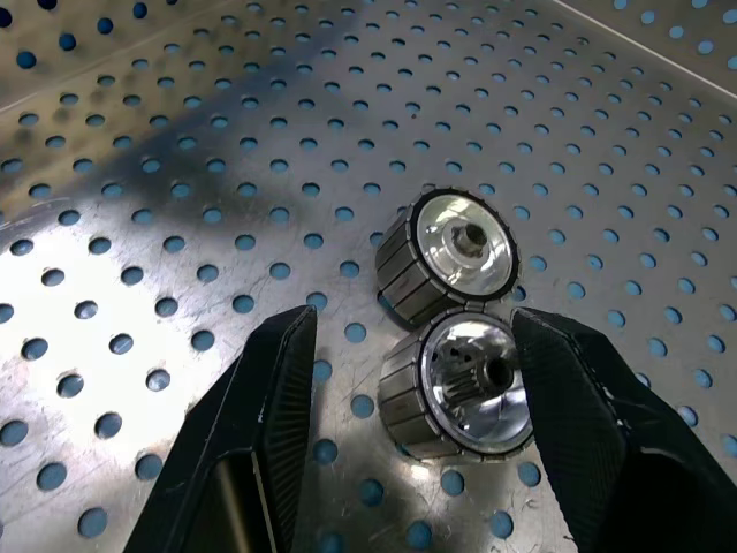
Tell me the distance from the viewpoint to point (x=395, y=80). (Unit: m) approximately 0.189 m
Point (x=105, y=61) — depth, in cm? approximately 17.2 cm
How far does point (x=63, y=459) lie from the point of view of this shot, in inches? approximately 4.1 in
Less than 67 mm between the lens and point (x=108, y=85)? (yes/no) no
